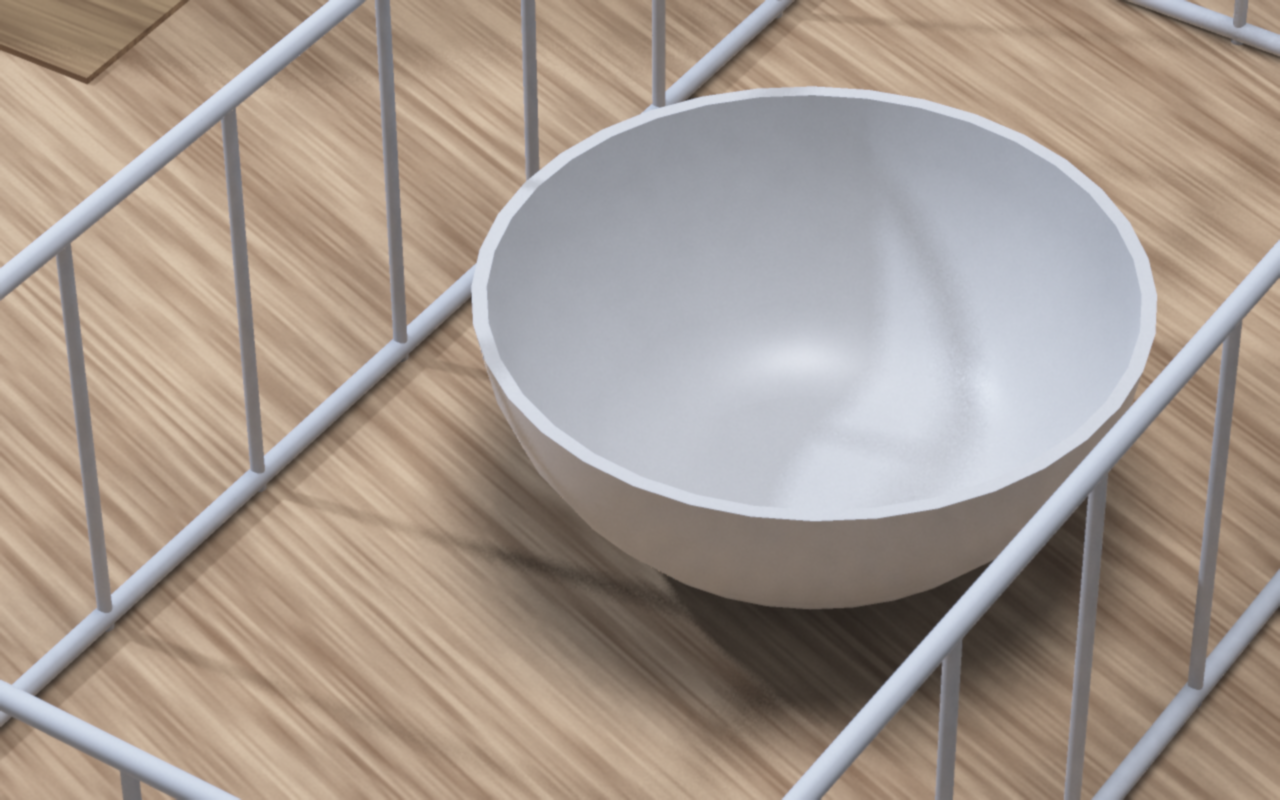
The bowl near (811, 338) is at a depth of 93.5 cm.
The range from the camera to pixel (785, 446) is 91.6 cm.
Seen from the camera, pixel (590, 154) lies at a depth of 91.2 cm.
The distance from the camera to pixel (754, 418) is 92.3 cm.
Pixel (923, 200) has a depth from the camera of 92.9 cm.
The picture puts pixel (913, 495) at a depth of 90.4 cm.
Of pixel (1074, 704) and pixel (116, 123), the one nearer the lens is pixel (1074, 704).
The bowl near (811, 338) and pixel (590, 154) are 6.4 cm apart.
